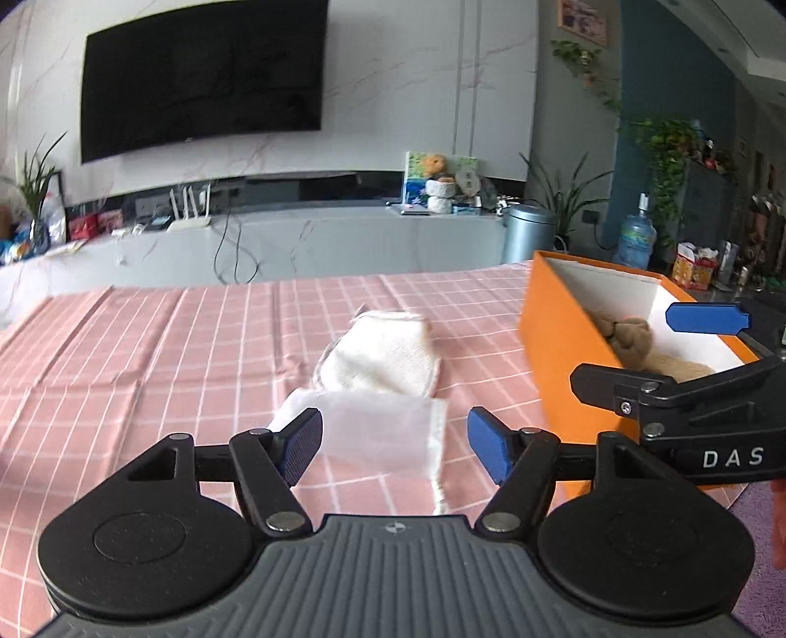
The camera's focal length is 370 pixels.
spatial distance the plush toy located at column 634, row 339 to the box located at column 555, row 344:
86 millimeters
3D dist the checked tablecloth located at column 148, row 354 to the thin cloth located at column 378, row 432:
312 millimeters
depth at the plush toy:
313 millimeters
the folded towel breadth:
129 millimeters
